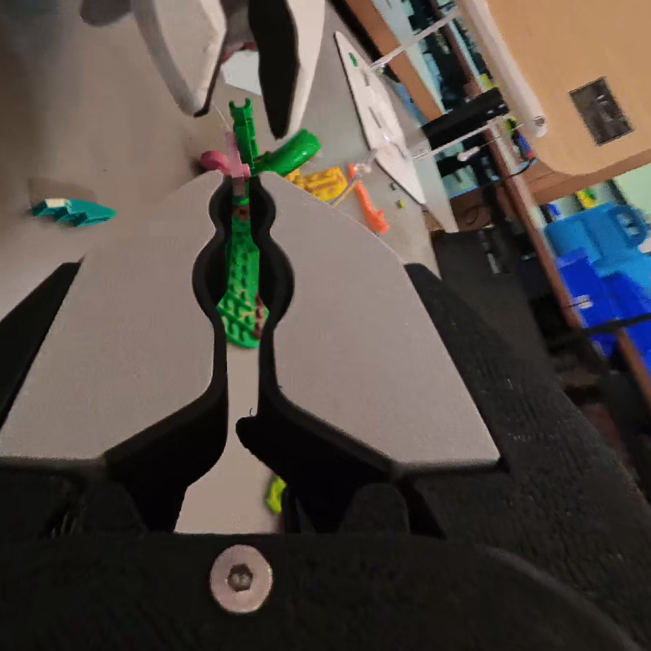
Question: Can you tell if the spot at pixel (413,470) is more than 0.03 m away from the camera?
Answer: Yes.

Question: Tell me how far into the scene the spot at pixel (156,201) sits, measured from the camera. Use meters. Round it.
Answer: 0.23 m.

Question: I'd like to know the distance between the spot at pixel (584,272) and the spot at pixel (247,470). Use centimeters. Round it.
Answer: 191 cm.

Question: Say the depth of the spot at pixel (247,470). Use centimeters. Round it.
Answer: 24 cm.

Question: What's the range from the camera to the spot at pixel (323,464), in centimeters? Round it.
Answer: 8 cm.

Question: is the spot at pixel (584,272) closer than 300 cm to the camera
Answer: Yes.

